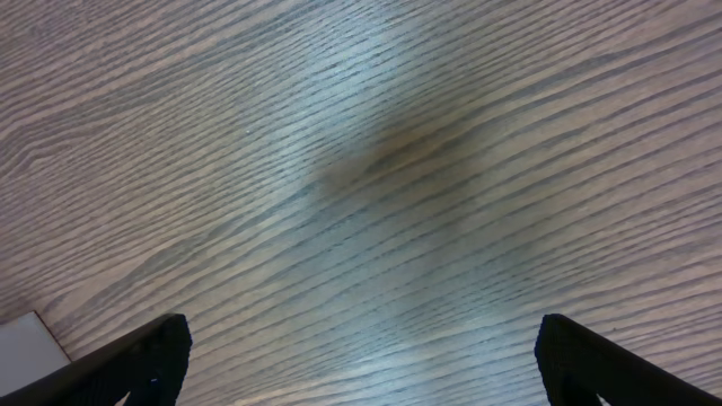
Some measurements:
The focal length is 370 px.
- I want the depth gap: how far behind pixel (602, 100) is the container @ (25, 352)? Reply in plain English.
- The extra depth of the container @ (25, 352) over pixel (602, 100) is 46 millimeters.
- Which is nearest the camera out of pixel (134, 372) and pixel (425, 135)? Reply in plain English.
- Comparing how far pixel (134, 372) and pixel (425, 135) are from the camera, the nearer is pixel (134, 372).
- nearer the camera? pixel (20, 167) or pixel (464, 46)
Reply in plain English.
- Between pixel (20, 167) and pixel (464, 46), the one that comes first in depth is pixel (464, 46).
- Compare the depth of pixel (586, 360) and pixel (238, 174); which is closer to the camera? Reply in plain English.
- Between pixel (238, 174) and pixel (586, 360), the nearer to the camera turns out to be pixel (586, 360).
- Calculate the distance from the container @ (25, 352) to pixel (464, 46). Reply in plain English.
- As the crow flies, the container @ (25, 352) to pixel (464, 46) is 328 millimeters.
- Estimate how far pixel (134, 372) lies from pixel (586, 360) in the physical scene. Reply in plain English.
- A straight line from pixel (586, 360) to pixel (134, 372) would be 92 millimeters long.
